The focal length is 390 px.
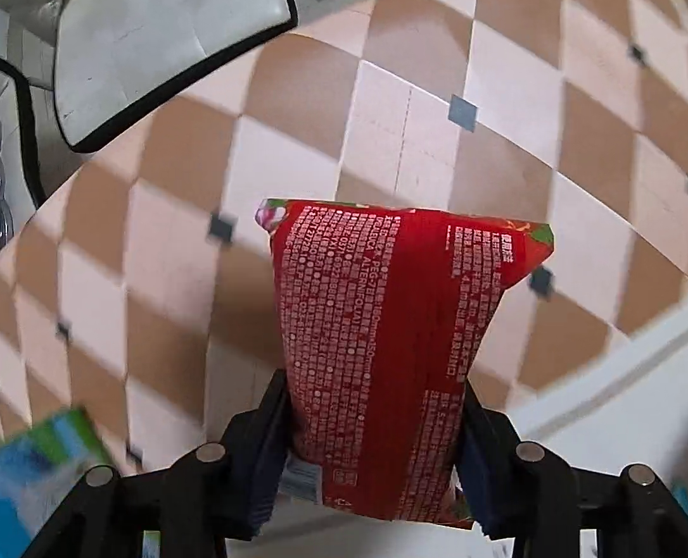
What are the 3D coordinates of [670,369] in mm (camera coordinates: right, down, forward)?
(181, 52, 156)

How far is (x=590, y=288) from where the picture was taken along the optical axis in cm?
15.7

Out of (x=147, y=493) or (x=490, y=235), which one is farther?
(x=490, y=235)

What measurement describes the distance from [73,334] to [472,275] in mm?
205

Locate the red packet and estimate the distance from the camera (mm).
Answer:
(384, 353), 91 mm

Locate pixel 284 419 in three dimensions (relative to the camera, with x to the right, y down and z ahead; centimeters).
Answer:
(-1.6, 3.6, 9.6)

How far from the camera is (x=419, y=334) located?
0.294ft

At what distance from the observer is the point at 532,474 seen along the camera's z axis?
6.5 cm

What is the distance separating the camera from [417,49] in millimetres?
150

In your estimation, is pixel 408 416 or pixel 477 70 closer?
pixel 408 416

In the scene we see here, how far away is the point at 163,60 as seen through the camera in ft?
1.504

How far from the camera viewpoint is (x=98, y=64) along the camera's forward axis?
0.463 metres

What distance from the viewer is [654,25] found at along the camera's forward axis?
13.4cm

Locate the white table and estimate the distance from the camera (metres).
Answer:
[650, 391], 0.159 metres

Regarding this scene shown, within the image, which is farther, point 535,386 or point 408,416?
point 535,386

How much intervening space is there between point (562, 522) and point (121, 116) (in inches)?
25.41

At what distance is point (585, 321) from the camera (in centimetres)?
15.8
